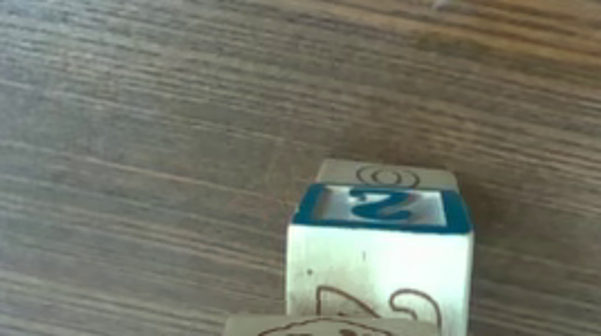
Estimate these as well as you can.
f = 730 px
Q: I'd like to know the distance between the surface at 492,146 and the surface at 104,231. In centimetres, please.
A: Roughly 9.9 cm in a straight line.
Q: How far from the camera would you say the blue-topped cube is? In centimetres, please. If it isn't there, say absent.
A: Looks like 11.4 cm.
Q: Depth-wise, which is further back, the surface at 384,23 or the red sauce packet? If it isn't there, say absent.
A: absent
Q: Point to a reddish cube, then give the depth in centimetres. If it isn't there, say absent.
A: absent
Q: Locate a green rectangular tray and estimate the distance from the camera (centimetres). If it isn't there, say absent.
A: absent
